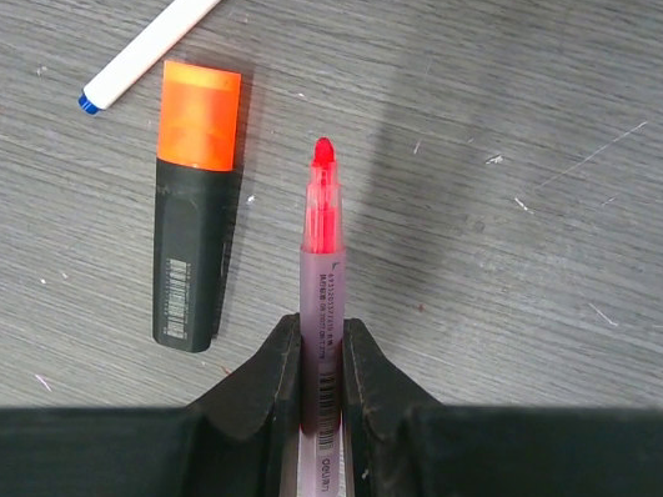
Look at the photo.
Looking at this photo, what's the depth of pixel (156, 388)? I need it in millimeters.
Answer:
About 212 mm from the camera.
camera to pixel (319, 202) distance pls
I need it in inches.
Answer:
Somewhere near 4.5 in.
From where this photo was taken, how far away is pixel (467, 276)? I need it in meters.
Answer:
Looks like 0.174 m.
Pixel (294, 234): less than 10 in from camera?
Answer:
Yes.
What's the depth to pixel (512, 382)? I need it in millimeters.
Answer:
It's 180 mm away.
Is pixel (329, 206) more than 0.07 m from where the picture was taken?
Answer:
Yes.
